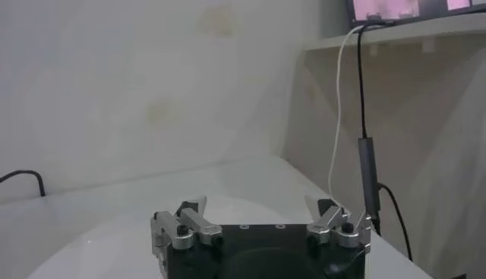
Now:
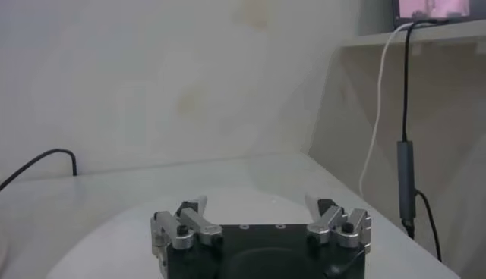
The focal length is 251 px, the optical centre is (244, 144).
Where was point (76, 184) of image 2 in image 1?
[44, 204]
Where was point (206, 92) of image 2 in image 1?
[174, 102]
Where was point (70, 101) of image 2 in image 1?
[32, 120]
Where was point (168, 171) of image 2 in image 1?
[141, 184]
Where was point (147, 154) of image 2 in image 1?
[118, 168]
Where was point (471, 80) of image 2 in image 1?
[429, 76]
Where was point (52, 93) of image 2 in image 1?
[11, 113]
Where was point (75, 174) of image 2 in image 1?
[43, 195]
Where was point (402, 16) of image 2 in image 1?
[357, 19]
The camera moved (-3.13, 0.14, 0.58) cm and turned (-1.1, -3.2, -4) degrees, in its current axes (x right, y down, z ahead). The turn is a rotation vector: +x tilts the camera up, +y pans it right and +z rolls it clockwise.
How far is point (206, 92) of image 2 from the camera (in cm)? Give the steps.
Match in image 1: (174, 102)
Lens distortion: small
Corrected for the turn = (174, 102) rotated by (1.1, 3.2, 4) degrees = (192, 93)
Parallax in x = 192 - 206 = -14 px
Pixels from centre = 192 - 244 = -52 px
Depth = (focal length · move right - pixels from centre · move ahead) / parallax = (251 · (-3.13) - (-52) · 0.58) / (-14) = (-785.63 - (-30.16)) / (-14) = -755.47 / (-14) = 54.0 cm
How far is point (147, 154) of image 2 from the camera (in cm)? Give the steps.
Match in image 1: (118, 168)
Lens distortion: small
Corrected for the turn = (118, 168) rotated by (1.1, 3.2, 4) degrees = (134, 154)
Parallax in x = 134 - 147 = -13 px
Pixels from centre = 134 - 244 = -110 px
Depth = (focal length · move right - pixels from centre · move ahead) / parallax = (251 · (-3.13) - (-110) · 0.58) / (-13) = (-785.63 - (-63.8)) / (-13) = -721.83 / (-13) = 55.5 cm
